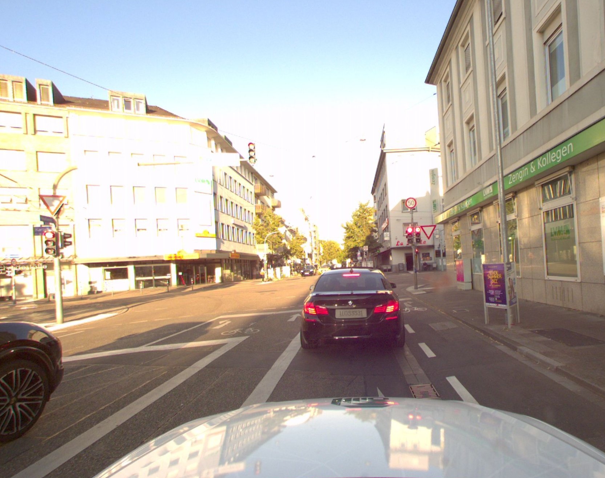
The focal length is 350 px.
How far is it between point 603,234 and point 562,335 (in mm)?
2639

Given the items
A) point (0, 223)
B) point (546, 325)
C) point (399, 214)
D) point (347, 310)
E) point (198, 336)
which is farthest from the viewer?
point (399, 214)

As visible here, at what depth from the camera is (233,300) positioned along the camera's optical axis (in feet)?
56.3

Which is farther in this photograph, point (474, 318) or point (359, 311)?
point (474, 318)

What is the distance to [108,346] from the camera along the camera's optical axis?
8021 millimetres

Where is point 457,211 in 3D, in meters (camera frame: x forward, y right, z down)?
(14.51, 6.71, -1.20)

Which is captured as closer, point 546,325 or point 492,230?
point 546,325

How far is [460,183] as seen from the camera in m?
15.5

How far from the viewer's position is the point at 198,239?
123 ft

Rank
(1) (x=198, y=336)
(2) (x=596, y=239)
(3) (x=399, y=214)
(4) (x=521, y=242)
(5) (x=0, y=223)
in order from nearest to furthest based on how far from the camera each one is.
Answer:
(2) (x=596, y=239), (1) (x=198, y=336), (4) (x=521, y=242), (5) (x=0, y=223), (3) (x=399, y=214)

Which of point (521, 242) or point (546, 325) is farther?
point (521, 242)

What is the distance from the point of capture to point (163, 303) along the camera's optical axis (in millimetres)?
18538

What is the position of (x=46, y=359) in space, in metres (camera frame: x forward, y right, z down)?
(4.09, -2.65, 1.27)

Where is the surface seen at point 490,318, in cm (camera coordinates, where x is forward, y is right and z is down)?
(729, 424, 176)

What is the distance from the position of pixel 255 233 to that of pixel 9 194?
2765 centimetres

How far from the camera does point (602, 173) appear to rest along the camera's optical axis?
20.7 ft

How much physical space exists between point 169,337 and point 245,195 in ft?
145

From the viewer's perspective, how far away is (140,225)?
119 ft

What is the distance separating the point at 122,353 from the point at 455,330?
654cm

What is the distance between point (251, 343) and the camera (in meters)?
7.18

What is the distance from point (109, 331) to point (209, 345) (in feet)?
15.6

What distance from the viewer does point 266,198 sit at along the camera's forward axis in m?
64.1

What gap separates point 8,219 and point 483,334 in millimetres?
38911
